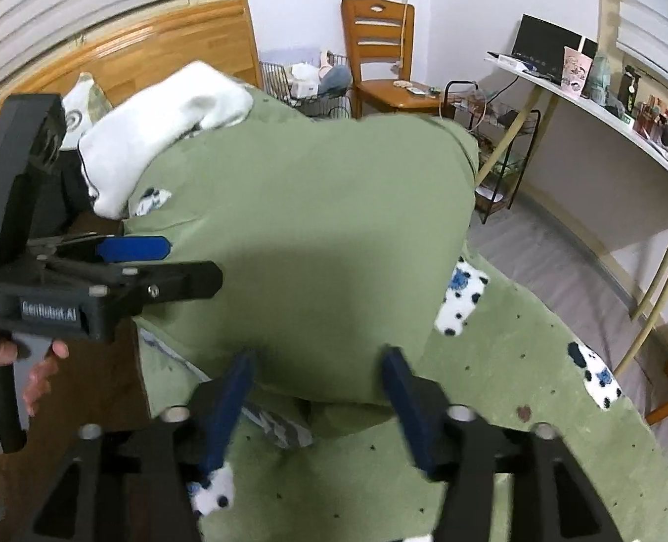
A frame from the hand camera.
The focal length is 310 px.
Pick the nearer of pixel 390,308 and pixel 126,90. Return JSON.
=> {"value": "pixel 390,308"}
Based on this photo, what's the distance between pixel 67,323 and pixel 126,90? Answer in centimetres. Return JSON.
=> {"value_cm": 115.7}
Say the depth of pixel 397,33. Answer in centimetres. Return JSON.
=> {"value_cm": 117.5}
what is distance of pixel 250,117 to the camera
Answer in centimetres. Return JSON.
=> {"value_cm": 55.7}
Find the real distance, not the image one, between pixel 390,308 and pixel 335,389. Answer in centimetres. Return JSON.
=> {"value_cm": 4.3}
